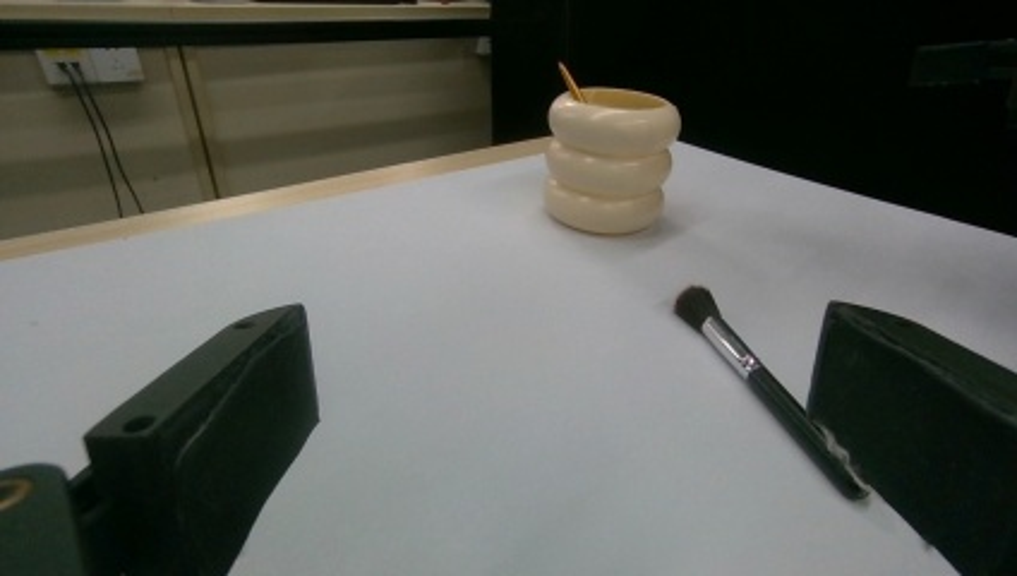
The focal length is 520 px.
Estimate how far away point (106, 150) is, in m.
1.210
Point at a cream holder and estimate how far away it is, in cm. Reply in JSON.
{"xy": [615, 130], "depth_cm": 37.6}
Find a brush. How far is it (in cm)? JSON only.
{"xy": [696, 310], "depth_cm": 31.4}
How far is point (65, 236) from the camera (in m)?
0.424
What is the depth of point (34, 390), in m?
0.245
